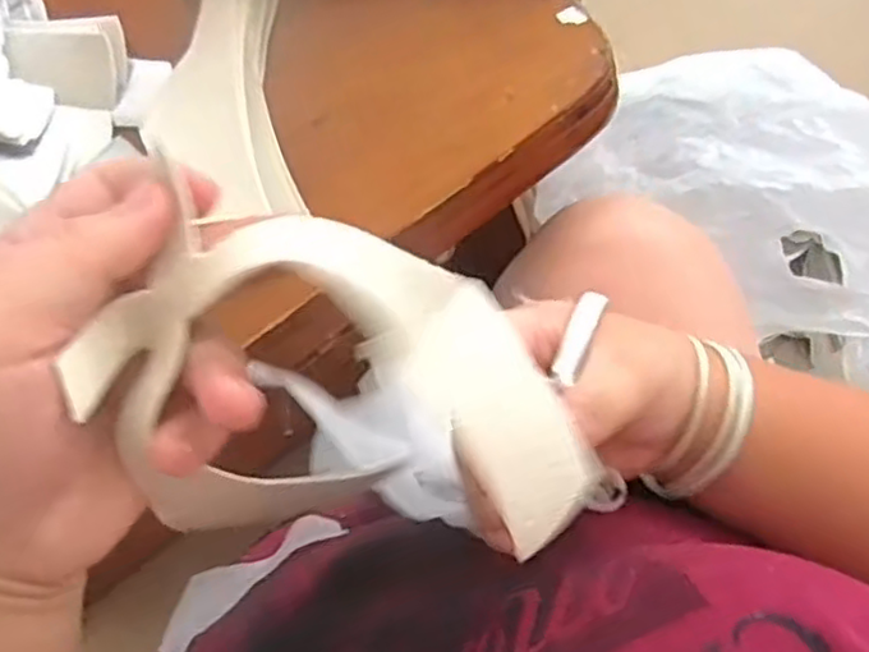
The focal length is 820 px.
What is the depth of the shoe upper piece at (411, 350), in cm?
25.1
